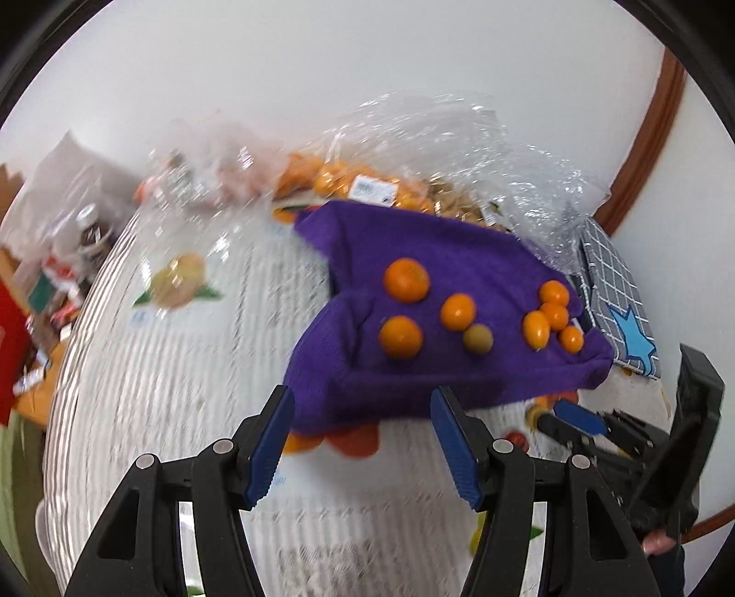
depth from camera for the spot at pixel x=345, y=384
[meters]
The camera is 0.166 m from the spot at pixel x=345, y=384.
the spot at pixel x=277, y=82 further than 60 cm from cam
no
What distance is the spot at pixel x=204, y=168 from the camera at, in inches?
About 9.1 in from the camera.
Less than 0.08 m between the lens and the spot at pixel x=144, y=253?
no
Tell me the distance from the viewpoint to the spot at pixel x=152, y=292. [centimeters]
About 19.2 cm from the camera.
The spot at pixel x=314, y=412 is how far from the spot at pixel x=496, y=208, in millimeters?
Best guess: 356 mm.
